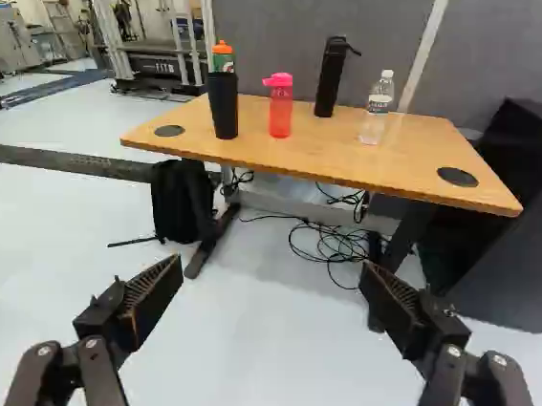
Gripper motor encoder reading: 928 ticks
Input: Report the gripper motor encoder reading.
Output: 928 ticks
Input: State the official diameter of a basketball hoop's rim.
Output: 18 inches (about 46 cm)
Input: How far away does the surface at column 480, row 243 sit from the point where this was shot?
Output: ~0.789 m
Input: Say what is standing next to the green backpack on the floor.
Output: The backpack on the floor is black, not green, and it is next to a table leg.
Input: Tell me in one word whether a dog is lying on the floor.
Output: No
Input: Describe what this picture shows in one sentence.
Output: A robot's or hand-held gripper's two dark jaws point toward a wooden-topped table holding several bottles, with a black bag and loose cables on the pale floor below.
